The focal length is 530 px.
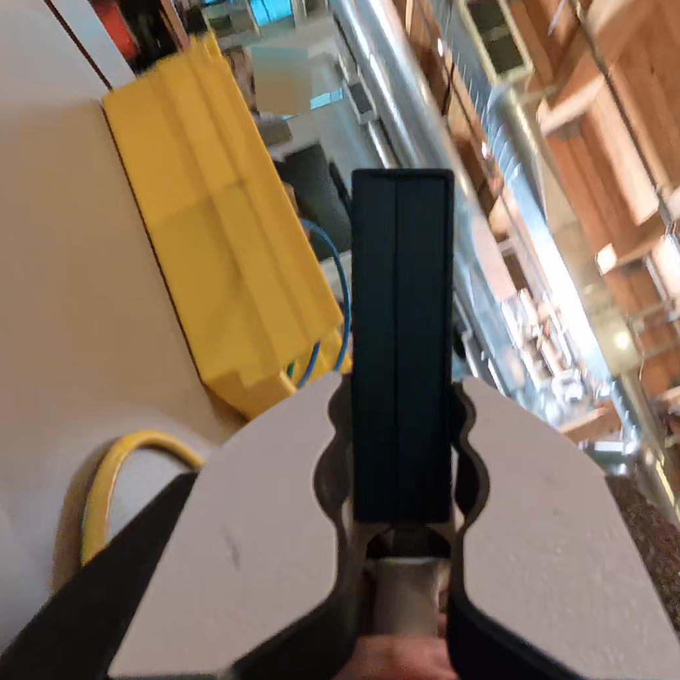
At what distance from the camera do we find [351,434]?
0.409 ft

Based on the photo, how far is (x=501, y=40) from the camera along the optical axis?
4021 mm

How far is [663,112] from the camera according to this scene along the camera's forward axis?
3.595 meters

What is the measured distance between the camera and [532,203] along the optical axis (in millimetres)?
3997

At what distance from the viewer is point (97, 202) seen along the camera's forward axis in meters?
0.341

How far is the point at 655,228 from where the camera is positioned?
3.435 meters

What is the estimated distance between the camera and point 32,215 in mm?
240

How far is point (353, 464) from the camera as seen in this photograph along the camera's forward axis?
12.6 cm

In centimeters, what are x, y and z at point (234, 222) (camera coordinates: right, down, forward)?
(-6.7, -7.5, 40.6)

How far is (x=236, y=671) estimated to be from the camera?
59 millimetres
